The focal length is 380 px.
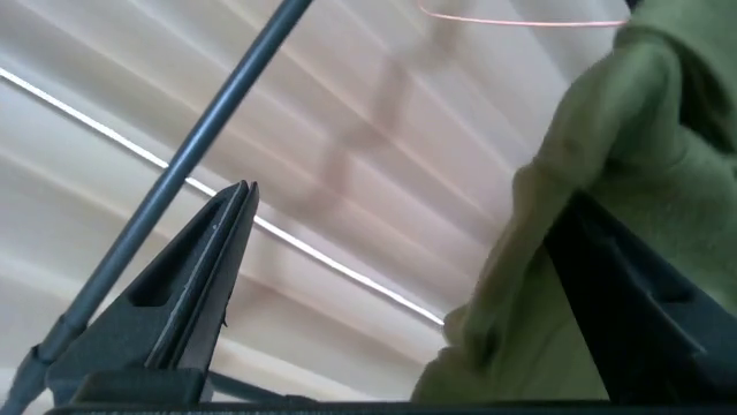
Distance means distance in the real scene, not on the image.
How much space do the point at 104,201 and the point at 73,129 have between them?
11.7cm

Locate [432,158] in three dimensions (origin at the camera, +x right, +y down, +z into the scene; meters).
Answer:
(0.155, -0.107, 0.832)

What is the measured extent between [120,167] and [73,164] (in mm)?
63

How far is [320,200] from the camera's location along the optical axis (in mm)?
752

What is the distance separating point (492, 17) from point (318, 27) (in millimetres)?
388

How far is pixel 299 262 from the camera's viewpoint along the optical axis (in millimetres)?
769

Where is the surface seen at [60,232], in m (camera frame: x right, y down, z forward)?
(-0.480, 0.042, 0.591)

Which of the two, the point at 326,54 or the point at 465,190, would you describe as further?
the point at 465,190

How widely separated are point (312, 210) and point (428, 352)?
0.528 meters

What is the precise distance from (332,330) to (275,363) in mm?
138

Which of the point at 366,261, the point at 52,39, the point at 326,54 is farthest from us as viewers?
the point at 366,261

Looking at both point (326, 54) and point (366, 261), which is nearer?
point (326, 54)

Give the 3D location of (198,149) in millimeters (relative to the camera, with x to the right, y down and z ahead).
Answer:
(-160, -56, 365)

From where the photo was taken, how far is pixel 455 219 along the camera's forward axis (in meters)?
0.905

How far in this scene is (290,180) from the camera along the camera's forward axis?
0.715 metres

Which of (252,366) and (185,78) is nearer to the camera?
(185,78)

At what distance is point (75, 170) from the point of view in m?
0.579

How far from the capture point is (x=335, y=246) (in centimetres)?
79.3

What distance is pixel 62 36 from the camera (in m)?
0.531

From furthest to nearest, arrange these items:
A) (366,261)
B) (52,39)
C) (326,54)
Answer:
1. (366,261)
2. (326,54)
3. (52,39)

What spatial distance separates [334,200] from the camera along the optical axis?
76.4 cm

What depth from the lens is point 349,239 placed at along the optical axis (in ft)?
2.638

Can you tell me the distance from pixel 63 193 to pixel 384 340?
71.4 centimetres
